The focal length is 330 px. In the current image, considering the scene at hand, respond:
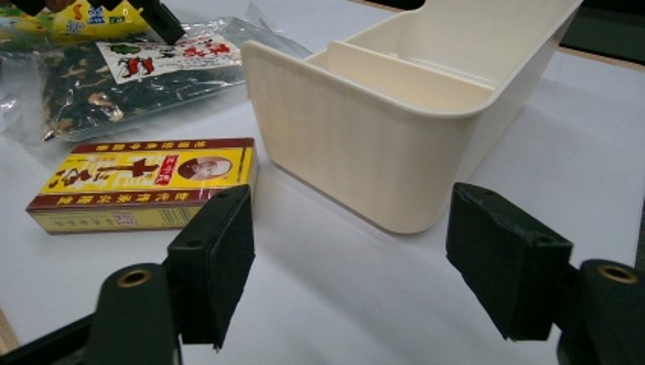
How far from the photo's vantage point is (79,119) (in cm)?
24.8

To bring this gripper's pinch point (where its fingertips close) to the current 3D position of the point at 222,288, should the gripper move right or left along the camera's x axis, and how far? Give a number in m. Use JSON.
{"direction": "left", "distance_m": 0.031}

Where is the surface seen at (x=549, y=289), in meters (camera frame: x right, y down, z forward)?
(0.047, 0.022, 0.068)

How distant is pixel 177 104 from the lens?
0.883 ft

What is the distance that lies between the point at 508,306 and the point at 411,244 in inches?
4.74

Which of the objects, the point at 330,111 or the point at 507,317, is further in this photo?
the point at 330,111

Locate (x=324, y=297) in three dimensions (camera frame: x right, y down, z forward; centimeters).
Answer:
(0.1, 5.9, 16.9)

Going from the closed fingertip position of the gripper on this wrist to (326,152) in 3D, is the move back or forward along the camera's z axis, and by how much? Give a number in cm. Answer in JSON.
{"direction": "forward", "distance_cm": 6.8}

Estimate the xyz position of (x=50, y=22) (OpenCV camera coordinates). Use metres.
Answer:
(-0.336, -0.199, 0.407)

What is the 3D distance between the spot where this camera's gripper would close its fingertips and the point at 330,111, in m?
0.06

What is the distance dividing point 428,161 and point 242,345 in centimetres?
11.8

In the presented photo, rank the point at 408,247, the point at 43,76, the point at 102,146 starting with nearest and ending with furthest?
the point at 408,247 < the point at 102,146 < the point at 43,76

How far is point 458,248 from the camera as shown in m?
0.09

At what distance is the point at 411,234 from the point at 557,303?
129 millimetres

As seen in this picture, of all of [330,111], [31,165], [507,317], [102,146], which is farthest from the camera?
[31,165]

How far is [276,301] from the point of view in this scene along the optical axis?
0.17m

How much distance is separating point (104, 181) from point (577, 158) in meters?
0.33

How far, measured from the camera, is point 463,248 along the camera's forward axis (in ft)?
0.29

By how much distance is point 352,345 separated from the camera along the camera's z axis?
153 mm

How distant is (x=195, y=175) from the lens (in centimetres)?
19.9

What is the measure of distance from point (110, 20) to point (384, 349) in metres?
0.51

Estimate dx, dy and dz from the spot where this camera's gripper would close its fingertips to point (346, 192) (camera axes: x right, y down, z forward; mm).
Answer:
(5, -1, 80)

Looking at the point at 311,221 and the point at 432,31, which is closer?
the point at 311,221

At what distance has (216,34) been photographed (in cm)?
36.8

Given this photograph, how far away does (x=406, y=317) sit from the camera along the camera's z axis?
162 mm

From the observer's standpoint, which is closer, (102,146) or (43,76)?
(102,146)

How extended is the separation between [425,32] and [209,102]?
8.77 inches
